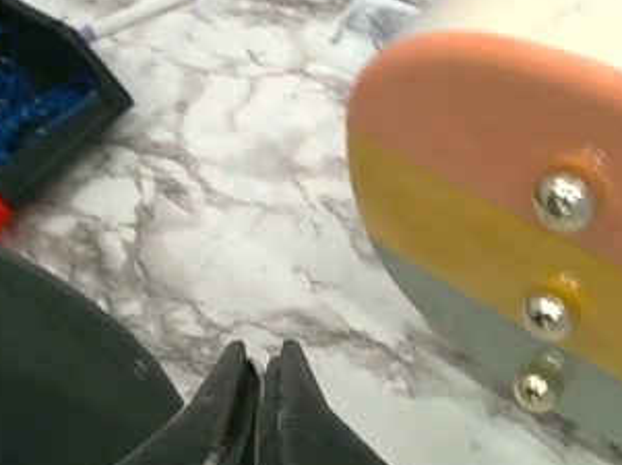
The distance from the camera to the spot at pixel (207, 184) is 0.582 meters.
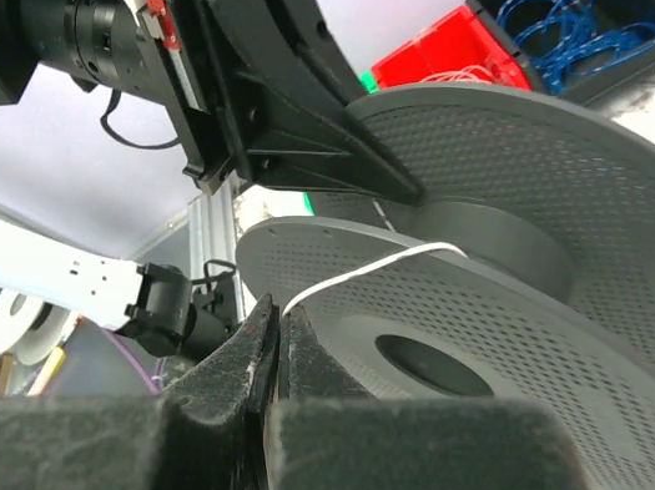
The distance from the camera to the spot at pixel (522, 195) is 0.196 meters.
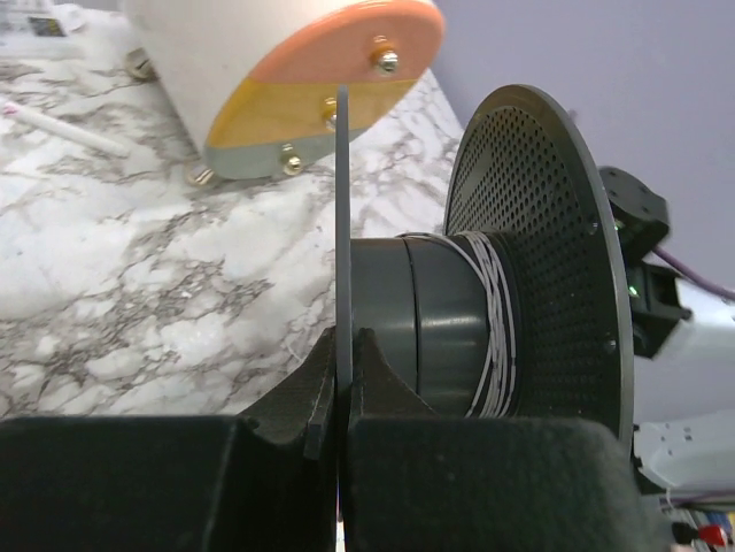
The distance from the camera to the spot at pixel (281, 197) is 0.522 meters.
